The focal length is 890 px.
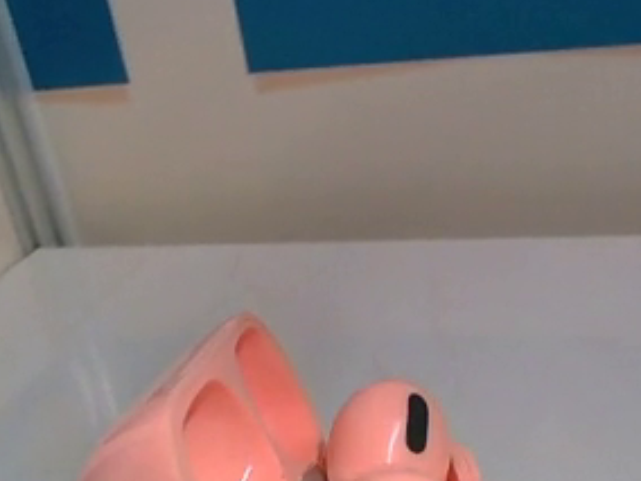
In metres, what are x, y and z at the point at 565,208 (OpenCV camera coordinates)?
(0.199, -0.025, 0.709)

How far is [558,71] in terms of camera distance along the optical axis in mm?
671

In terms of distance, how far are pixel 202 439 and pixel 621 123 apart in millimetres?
649

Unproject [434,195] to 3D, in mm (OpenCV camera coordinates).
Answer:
(96, -37, 741)

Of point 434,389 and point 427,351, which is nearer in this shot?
point 434,389

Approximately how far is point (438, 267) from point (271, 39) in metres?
0.238

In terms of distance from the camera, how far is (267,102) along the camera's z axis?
2.490ft

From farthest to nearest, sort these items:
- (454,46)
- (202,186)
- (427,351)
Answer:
1. (202,186)
2. (454,46)
3. (427,351)

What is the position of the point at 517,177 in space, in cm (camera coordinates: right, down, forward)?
(16.0, -5.1, 71.2)

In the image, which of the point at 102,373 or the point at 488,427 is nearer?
the point at 488,427

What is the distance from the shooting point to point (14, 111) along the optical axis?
82.2cm

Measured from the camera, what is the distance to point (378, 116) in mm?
731

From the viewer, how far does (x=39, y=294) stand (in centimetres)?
72.3

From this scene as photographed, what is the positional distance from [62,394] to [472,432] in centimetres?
26.7

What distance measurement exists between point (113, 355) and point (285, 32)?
0.295 metres

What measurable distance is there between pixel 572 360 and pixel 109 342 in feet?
1.036

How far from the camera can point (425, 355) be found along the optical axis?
0.532m

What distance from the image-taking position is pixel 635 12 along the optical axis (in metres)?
0.637

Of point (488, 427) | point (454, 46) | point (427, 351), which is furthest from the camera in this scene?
point (454, 46)

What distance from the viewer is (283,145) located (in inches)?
30.31

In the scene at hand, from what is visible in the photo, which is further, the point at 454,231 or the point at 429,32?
the point at 454,231

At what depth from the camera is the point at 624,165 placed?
681 mm

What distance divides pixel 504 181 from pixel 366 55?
0.149 metres
